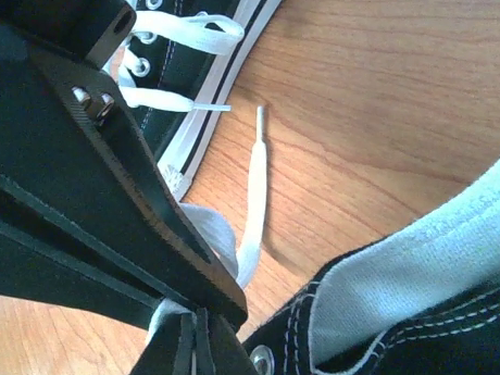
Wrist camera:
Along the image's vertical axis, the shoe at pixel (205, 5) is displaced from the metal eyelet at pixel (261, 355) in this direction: up.
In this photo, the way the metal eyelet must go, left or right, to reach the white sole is left.
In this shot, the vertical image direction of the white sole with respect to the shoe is down.
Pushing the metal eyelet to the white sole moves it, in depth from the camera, farther
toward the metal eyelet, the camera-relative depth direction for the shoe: closer
